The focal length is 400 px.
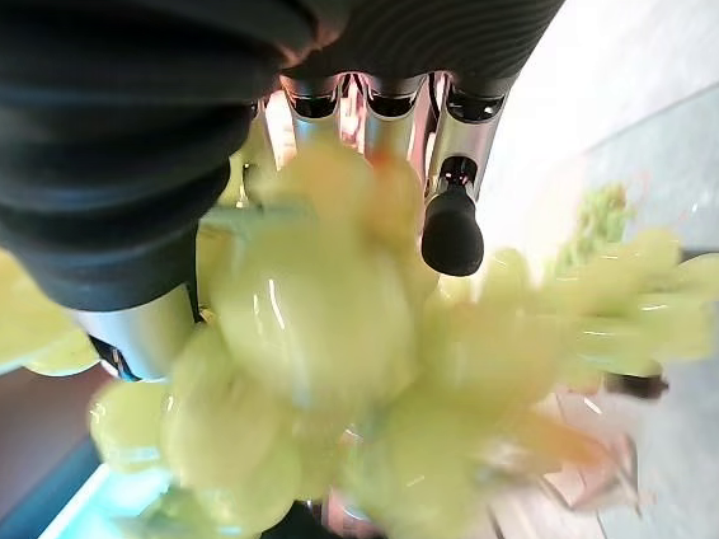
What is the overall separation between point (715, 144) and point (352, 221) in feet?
2.240

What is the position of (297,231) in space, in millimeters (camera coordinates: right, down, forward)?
(-11, -7, 74)

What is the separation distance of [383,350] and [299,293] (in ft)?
0.066

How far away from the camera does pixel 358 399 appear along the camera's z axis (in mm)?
76

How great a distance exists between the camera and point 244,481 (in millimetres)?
67

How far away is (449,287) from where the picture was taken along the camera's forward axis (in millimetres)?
94

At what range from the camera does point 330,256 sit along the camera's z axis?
0.242 ft

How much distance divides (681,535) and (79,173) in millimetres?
739

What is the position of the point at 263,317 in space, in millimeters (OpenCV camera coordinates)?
(-16, 8, 69)

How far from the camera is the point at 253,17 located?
43 mm

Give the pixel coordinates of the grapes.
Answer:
(334, 343)

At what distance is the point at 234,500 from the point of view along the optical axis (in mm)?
67

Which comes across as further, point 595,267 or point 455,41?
point 595,267

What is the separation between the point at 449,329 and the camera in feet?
0.291

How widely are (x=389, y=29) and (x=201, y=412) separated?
0.221ft

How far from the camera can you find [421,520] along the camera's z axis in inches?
2.86

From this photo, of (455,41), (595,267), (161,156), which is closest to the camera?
(161,156)

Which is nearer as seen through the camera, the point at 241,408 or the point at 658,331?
the point at 241,408
